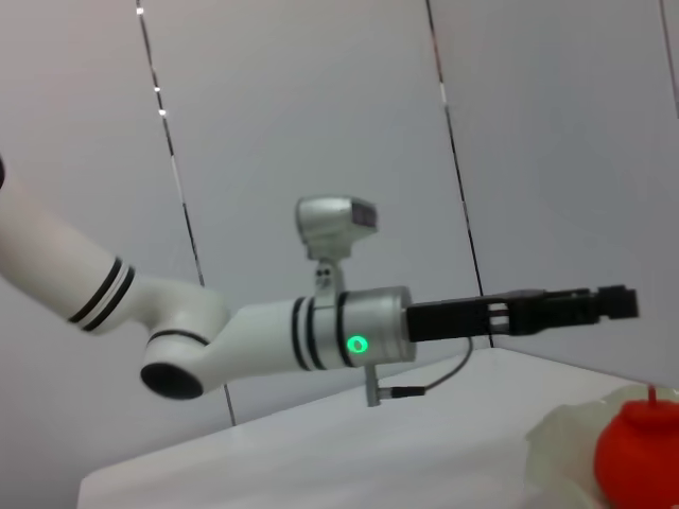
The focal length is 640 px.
The actual distance between the spot at x=68, y=177 and the spot at x=167, y=228 is close to 132 millimetres.
Measured from the camera, the spot at x=470, y=57 is 860 millimetres away.
As far as I can tell, the spot at x=411, y=248 is 946 millimetres from the camera.
The spot at x=528, y=118 appears at a camera distance of 779 millimetres.
